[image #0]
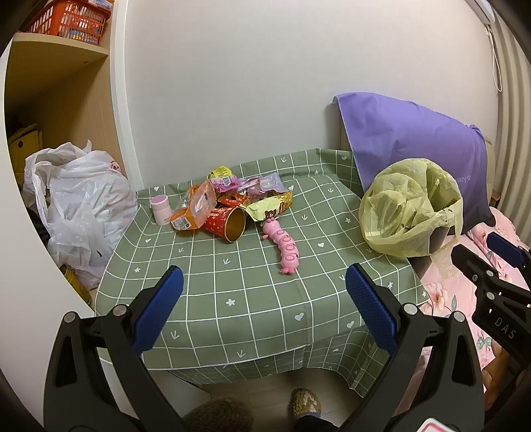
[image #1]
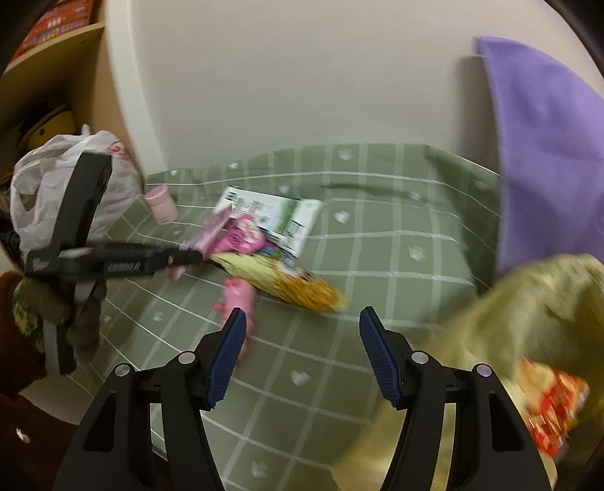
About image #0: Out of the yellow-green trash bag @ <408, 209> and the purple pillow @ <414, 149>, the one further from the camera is the purple pillow.
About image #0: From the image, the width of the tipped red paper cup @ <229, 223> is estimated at 0.080 m.
